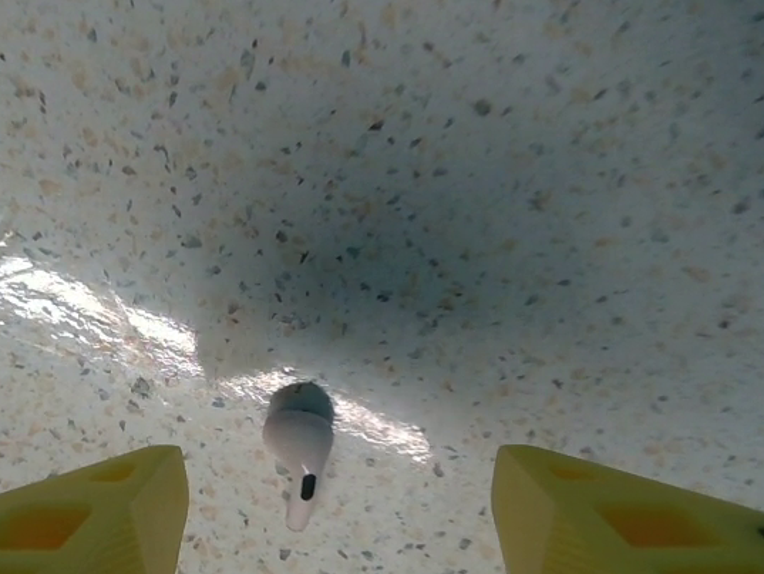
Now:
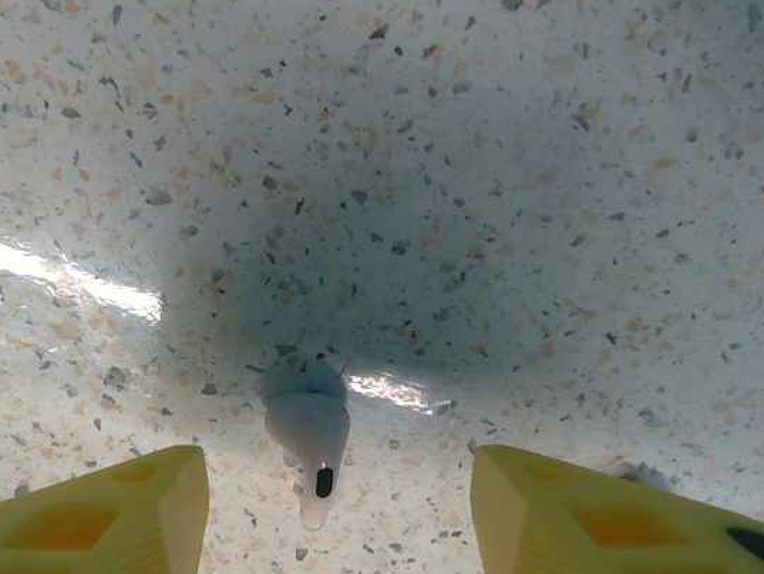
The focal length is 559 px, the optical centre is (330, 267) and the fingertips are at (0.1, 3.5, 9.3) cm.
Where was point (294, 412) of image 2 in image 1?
[287, 426]
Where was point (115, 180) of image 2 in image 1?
[158, 225]
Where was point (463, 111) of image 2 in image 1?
[440, 190]
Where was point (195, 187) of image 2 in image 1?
[221, 235]
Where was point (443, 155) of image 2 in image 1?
[422, 224]
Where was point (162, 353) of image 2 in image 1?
[182, 369]
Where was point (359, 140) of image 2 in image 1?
[355, 207]
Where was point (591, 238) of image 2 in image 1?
[542, 299]
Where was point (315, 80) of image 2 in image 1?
[323, 159]
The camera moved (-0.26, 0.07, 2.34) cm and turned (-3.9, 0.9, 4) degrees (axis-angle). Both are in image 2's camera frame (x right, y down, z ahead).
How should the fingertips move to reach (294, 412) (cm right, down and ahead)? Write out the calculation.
Same point in image 1: (287, 426)
Lens distortion: small
With the camera's turn undone = (287, 426) rotated by (3.9, -0.9, -4) degrees = (289, 389)
Shift in y = 389 - 412 = -23 px
Pixels from centre = 389 - 267 = 122 px
Depth = (focal length * move down - pixels from centre * move ahead) / shift = (559 * 0.07 - 122 * 2.34) / (-23) = (39.13 - 285.48) / (-23) = -246.35 / (-23) = 10.7 cm
Right of the camera = (x - centre x) * depth / focal length = (294 - 330) * 10.7 / 559 = -0.7 cm
Down from the camera = (y - centre y) * depth / focal length = (412 - 267) * 10.7 / 559 = 2.8 cm
Offset = (right, down, depth) - fingertips = (-0.7, 2.8, 10.7) - (0.1, 3.5, 9.3) = (-0.8, -0.7, 1.4) cm
Would the fingertips close on that exact spot? no
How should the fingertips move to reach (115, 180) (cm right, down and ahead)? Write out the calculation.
Same point in image 1: (158, 225)
Lens distortion: small
With the camera's turn undone = (158, 225) rotated by (3.9, -0.9, -4) degrees = (143, 199)
Shift in x = 143 - 115 = 28 px
Pixels from centre = 143 - 330 = -187 px
Depth = (focal length * move right - pixels from centre * move ahead) / shift = (559 * (-0.26) - (-187) * 2.34) / 28 = (-145.34 - (-437.58)) / 28 = 292.24 / 28 = 10.4 cm
Right of the camera = (x - centre x) * depth / focal length = (115 - 330) * 10.4 / 559 = -4.0 cm
Down from the camera = (y - centre y) * depth / focal length = (180 - 267) * 10.4 / 559 = -1.6 cm
Offset = (right, down, depth) - fingertips = (-4.0, -1.6, 10.4) - (0.1, 3.5, 9.3) = (-4.1, -5.1, 1.1) cm
Would the fingertips close on that exact spot? no
